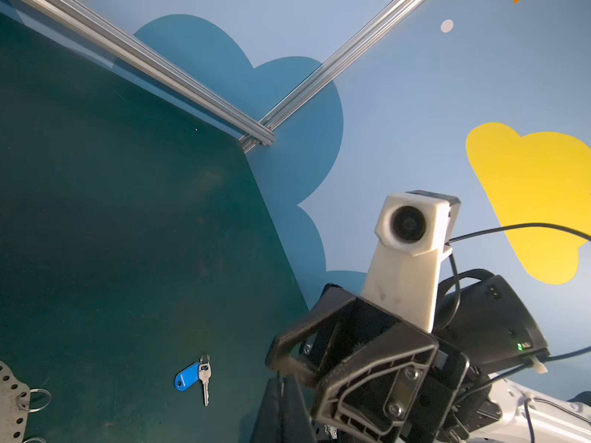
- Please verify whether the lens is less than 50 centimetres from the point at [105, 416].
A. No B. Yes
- B. Yes
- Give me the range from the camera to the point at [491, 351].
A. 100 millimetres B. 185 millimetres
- B. 185 millimetres
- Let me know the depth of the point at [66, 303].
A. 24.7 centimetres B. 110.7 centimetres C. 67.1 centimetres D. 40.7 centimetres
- A. 24.7 centimetres
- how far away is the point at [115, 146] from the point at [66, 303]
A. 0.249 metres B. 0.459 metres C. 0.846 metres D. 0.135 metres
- A. 0.249 metres
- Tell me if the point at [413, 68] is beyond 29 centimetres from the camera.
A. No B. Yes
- B. Yes
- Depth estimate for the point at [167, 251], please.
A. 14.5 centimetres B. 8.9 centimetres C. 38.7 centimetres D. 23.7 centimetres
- C. 38.7 centimetres
